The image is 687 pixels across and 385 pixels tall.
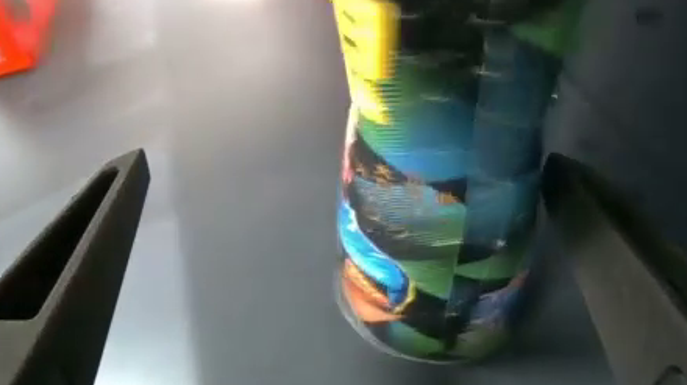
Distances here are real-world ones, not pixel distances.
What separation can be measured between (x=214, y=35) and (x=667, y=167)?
26.5 cm

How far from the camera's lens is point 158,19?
1.119ft

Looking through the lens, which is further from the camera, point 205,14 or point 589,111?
point 205,14

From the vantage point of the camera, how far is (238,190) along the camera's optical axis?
0.244m

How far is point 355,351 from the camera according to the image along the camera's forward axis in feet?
0.633

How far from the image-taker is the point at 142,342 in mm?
198

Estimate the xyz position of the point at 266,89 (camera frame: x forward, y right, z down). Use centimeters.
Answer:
(28.7, -4.4, -5.9)

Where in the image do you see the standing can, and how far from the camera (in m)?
[439,184], 0.109 m

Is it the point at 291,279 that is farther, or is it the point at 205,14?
the point at 205,14

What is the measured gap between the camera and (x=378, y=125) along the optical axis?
0.343ft

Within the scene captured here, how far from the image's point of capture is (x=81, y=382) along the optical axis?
0.083 m

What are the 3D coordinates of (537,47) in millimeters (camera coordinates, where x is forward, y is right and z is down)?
(89, 33, -25)

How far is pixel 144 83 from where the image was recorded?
0.979ft

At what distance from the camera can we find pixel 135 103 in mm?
288

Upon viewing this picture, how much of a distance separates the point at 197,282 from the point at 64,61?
0.662 feet

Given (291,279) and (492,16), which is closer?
(492,16)

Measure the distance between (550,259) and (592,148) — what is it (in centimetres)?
5.1

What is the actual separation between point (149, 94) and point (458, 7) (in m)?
0.251
